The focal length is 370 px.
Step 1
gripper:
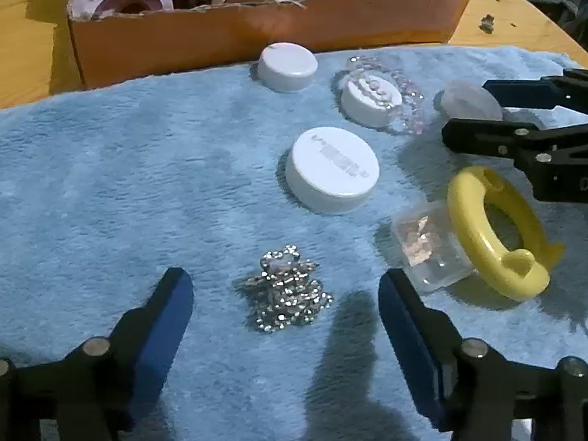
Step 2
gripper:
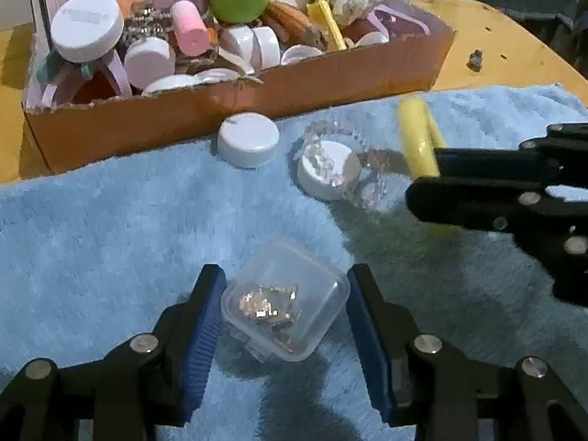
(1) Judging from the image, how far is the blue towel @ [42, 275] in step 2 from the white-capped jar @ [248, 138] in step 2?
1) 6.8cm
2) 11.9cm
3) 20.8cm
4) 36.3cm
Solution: 2)
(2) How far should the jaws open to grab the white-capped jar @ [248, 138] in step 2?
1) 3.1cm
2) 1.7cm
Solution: 1)
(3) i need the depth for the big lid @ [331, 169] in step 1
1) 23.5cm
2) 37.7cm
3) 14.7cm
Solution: 3)
